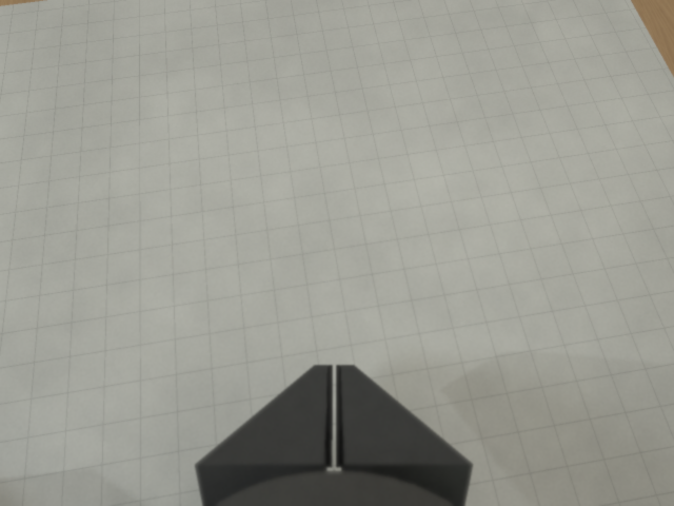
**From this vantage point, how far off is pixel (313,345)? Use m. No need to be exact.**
0.16m.

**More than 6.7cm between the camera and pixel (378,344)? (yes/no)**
Yes.

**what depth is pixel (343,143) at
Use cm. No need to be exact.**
19cm.

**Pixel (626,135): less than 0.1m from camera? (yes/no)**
No.

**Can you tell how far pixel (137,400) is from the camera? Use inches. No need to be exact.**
6in.

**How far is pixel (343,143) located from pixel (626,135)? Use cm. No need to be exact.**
12cm.

